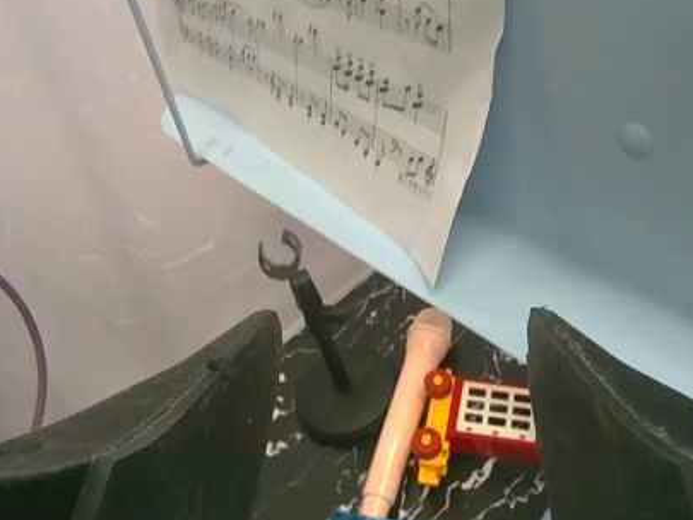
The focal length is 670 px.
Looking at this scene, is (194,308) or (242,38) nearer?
(242,38)

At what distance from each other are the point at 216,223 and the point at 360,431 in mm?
273

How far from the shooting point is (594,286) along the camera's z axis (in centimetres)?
18.6

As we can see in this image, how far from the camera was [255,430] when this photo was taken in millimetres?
129

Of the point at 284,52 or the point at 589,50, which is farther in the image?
the point at 284,52

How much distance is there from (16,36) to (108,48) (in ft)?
0.24

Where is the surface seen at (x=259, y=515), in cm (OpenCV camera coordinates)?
(-8.3, 24.7, 66.4)

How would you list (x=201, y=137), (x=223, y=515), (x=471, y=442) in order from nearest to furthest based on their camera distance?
(x=223, y=515), (x=201, y=137), (x=471, y=442)

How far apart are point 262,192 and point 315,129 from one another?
3.2cm

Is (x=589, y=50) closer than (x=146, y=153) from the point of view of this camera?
Yes

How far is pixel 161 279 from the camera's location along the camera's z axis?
74.1cm

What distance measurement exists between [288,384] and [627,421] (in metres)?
0.70

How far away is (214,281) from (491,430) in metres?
0.36

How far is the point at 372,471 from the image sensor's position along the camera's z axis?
0.63 meters

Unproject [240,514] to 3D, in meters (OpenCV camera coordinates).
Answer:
(-0.018, 0.044, 0.119)

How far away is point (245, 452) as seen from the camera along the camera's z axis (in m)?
0.12

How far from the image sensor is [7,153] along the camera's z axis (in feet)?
1.95

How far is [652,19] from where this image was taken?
133mm

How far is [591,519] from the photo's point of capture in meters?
0.10

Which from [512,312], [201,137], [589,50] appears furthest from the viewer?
[201,137]

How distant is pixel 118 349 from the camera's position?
2.459 feet

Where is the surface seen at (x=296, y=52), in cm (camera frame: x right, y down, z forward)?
(-1.7, -7.4, 24.0)

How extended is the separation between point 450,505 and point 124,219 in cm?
41.9
